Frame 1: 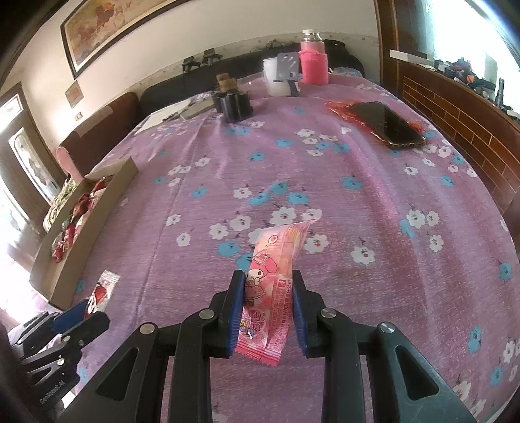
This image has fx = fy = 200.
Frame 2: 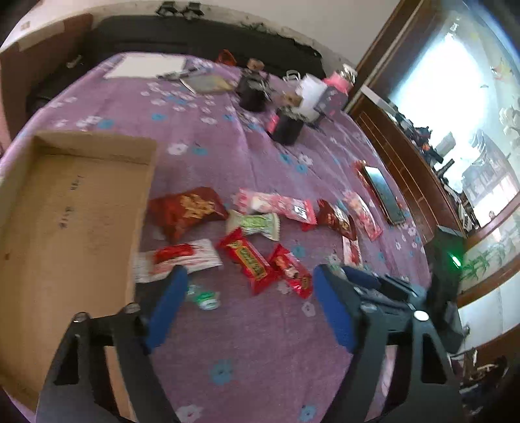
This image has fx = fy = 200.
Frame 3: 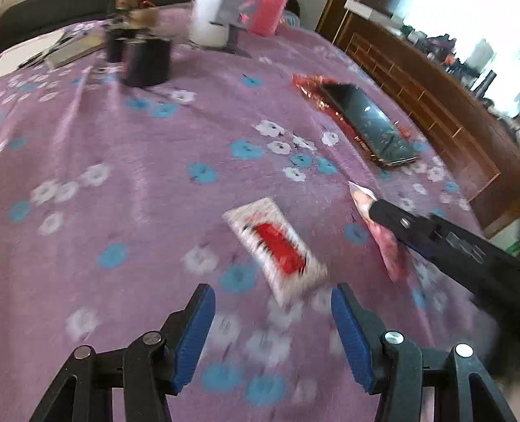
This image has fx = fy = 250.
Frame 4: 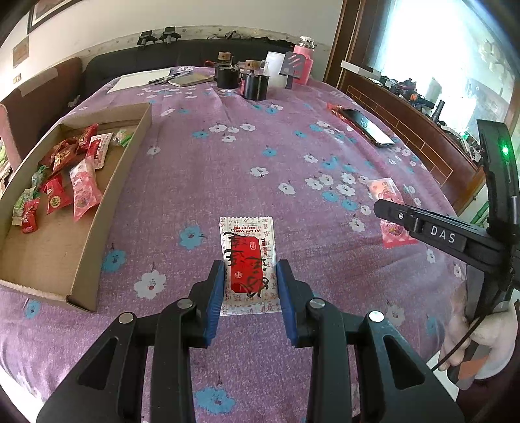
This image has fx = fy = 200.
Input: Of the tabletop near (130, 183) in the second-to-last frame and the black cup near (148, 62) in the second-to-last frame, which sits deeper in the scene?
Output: The black cup
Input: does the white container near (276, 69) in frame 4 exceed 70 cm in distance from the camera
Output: No
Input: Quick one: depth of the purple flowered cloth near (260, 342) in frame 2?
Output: 15.9 cm
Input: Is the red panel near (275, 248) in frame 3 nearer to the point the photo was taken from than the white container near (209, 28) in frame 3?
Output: Yes
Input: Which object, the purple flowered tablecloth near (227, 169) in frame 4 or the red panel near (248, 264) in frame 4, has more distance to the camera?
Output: The purple flowered tablecloth
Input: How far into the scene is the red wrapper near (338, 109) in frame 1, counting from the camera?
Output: 30.5 cm
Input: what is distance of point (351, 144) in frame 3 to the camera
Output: 26.2 cm
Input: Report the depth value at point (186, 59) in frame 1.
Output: 113.6 cm
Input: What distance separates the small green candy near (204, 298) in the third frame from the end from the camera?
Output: 14.4 cm
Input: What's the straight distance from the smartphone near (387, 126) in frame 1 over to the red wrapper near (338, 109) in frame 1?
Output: 9.7 cm
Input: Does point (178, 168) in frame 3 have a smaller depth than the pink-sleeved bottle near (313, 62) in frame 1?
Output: Yes
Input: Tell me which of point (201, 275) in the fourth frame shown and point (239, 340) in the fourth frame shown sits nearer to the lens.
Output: Point (239, 340) in the fourth frame shown
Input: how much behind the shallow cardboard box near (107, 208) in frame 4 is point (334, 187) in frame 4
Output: 9.4 cm
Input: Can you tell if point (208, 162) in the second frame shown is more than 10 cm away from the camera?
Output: Yes
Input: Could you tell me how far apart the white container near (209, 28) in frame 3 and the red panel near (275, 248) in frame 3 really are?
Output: 34.5 cm
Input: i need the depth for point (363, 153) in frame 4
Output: 31.2 cm
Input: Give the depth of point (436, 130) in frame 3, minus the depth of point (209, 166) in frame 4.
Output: 47.4 cm
